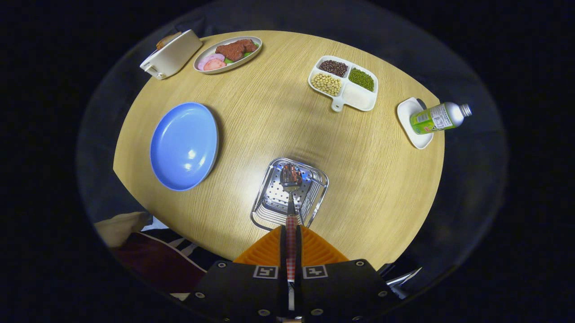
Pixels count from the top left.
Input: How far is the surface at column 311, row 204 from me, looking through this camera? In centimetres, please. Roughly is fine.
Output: 25 cm
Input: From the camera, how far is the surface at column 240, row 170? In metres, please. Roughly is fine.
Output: 0.25 m
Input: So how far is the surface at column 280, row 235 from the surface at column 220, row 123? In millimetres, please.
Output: 253 mm
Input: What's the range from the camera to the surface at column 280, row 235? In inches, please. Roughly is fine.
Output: 5 in
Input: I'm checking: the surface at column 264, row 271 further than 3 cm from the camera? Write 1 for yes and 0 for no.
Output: 1
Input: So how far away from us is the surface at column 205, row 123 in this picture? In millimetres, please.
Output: 243 mm
